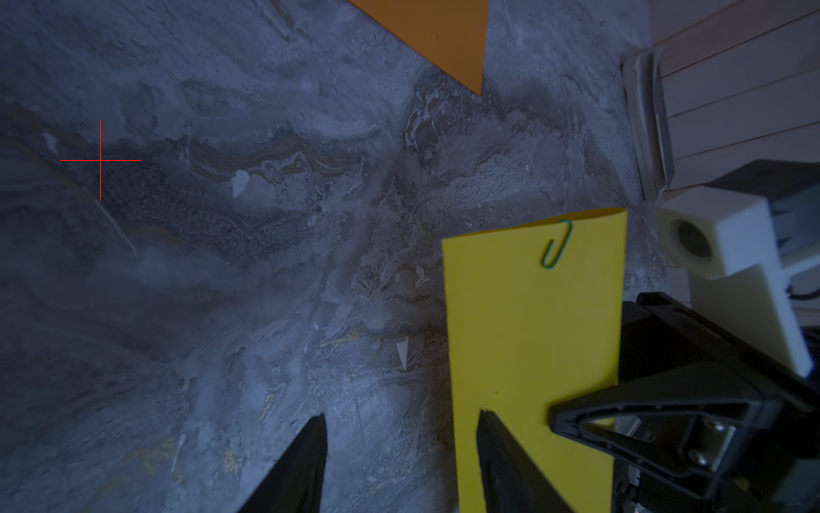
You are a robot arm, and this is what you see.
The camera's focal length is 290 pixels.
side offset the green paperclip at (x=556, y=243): Right 7.0 cm
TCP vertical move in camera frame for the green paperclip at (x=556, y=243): Up
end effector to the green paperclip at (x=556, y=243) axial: 5.8 cm
